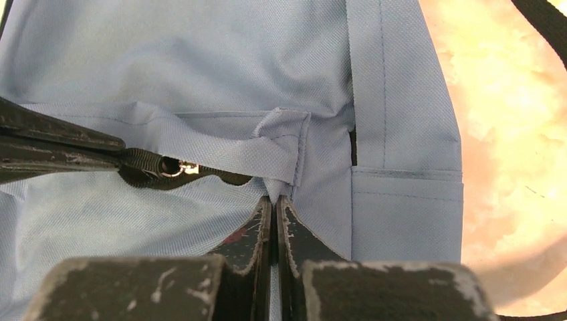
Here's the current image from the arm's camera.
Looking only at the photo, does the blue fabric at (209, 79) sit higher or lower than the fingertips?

higher

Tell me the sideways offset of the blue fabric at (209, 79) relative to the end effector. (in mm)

44 millimetres left

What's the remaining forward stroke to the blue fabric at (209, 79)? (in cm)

8.1 centimetres

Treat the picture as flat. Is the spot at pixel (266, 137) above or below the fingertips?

above

